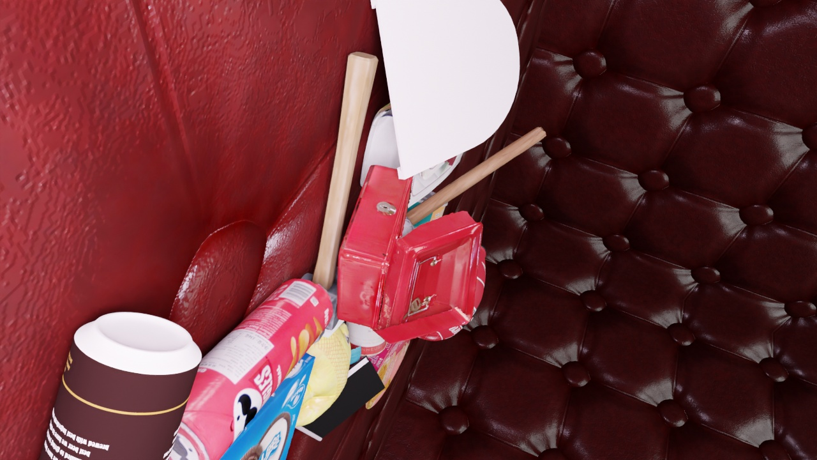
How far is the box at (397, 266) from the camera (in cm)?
67.3
